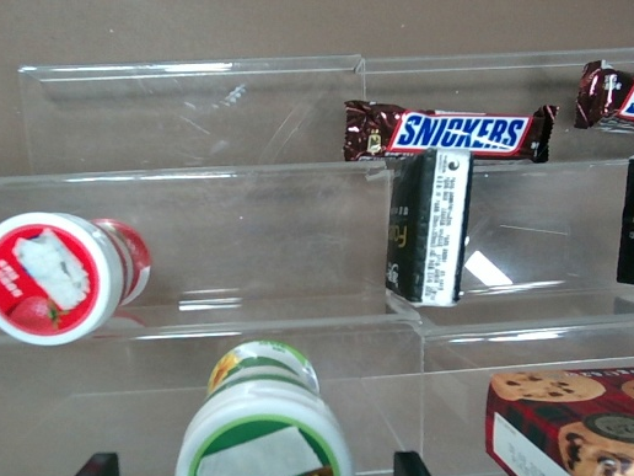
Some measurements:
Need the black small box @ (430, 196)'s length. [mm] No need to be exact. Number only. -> 74
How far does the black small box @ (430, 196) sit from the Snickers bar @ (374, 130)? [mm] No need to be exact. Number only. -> 112
